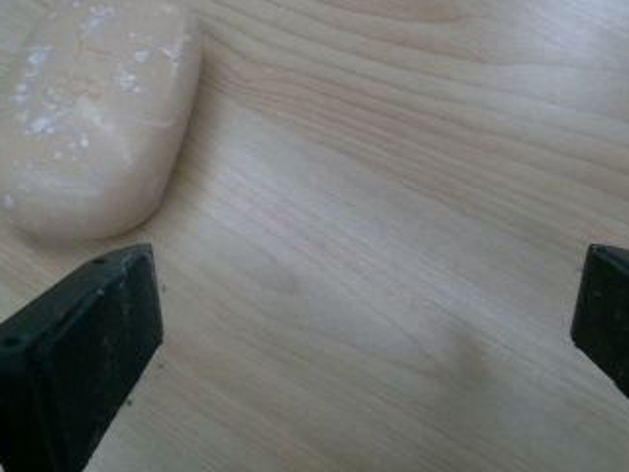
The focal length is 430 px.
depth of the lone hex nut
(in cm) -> I'd need a view that shows the lone hex nut, and this one doesn't.
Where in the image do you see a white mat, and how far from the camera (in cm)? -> I can't tell, because I don't see any white mat.
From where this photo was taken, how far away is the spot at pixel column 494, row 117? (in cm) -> 15.0 centimeters
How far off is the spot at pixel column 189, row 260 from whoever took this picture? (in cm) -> 13.3 centimeters
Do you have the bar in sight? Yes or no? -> Yes
